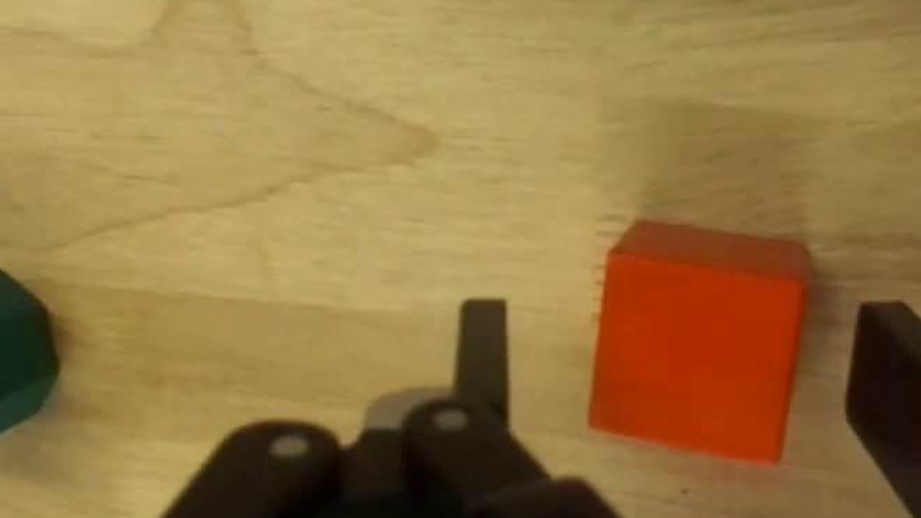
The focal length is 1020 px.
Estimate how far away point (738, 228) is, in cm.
19.0
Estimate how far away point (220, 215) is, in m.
0.22
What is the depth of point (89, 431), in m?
0.24
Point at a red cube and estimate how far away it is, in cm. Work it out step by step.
Location: (695, 346)
Opposite edges: (598, 326), (797, 355)
Span in the image = √((797 - 598)² + (355 - 326)²) = 201 px
Actual span ≈ 3.2 cm
Distance = focal length × actual span / span in the image = 1020 × 3.2 / 201 = 16.2 cm
